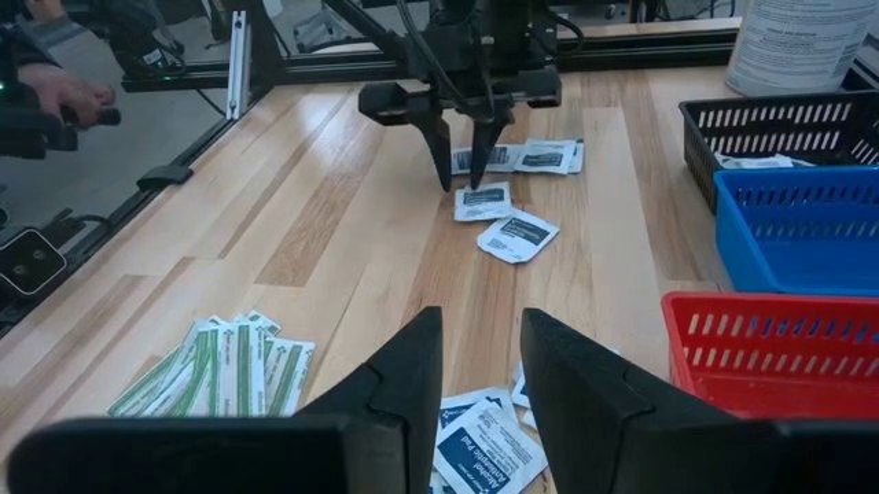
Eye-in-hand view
(1) how wide the white antiseptic packet at <484, 205> is? (Unit: centimetres)
Solution: Around 4.9 cm
(2) Can you estimate how far the red basket at <773, 351> is from the white antiseptic packet at <484, 205>? (Unit: centimetres)
Solution: Around 23.3 cm
